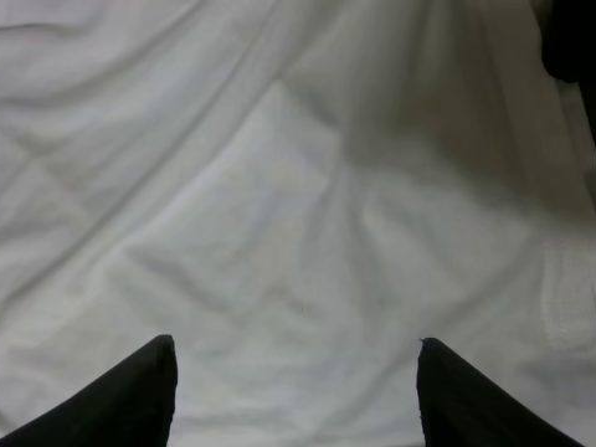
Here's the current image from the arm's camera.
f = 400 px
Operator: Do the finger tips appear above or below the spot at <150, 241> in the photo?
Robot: below
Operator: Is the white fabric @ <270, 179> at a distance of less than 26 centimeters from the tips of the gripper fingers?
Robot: yep
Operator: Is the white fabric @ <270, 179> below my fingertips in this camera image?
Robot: nope
